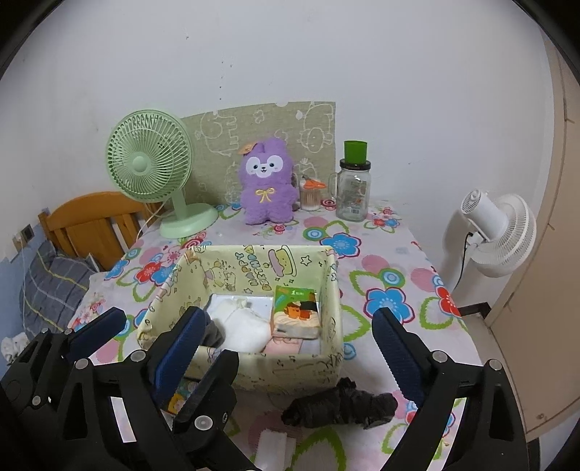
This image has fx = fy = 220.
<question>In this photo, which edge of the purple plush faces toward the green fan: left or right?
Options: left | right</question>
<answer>left</answer>
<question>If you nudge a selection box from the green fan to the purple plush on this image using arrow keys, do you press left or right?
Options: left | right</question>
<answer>right</answer>
